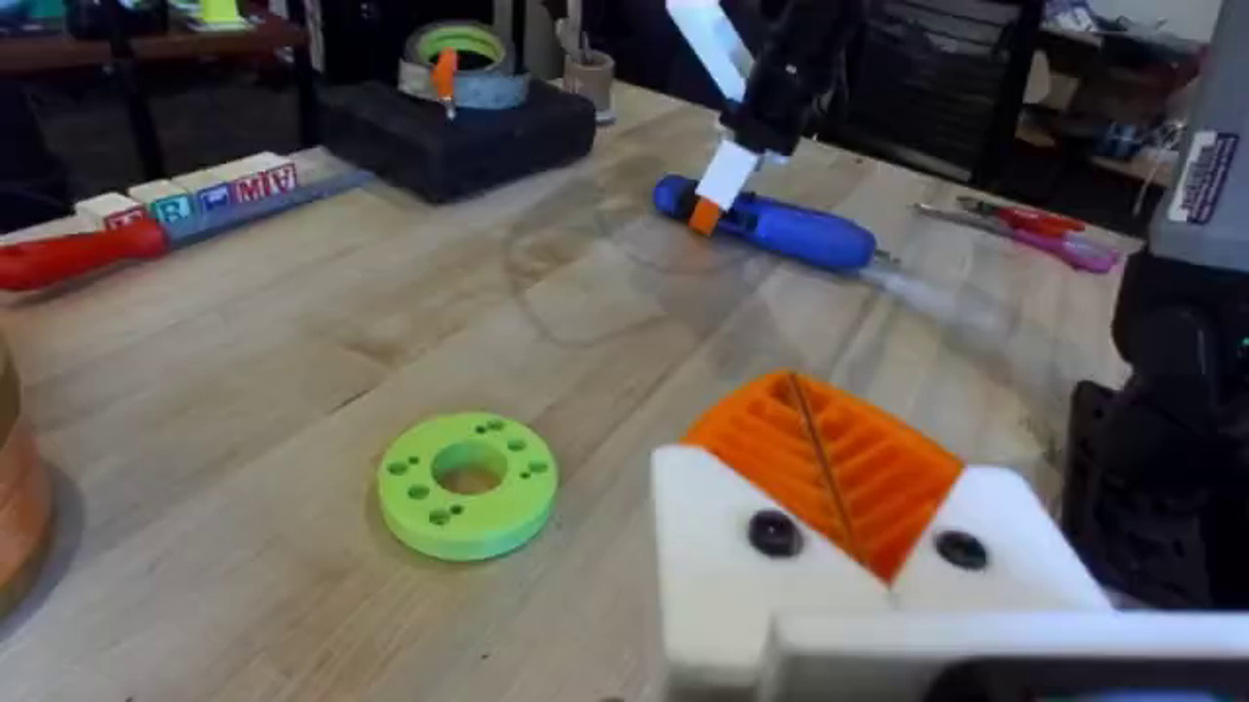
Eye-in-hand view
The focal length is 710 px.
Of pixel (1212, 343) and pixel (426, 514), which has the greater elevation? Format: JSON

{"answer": "pixel (1212, 343)"}

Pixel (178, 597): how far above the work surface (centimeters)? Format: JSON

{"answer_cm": 0.0}

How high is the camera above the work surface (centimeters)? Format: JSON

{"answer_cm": 28.2}

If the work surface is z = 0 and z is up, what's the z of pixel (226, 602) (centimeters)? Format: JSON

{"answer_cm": 0.0}

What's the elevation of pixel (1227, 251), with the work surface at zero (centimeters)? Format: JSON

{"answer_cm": 16.3}

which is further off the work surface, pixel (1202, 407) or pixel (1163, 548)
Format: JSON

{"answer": "pixel (1202, 407)"}

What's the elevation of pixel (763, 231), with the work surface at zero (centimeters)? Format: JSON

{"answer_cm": 2.2}

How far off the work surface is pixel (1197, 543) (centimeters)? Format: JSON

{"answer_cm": 2.1}

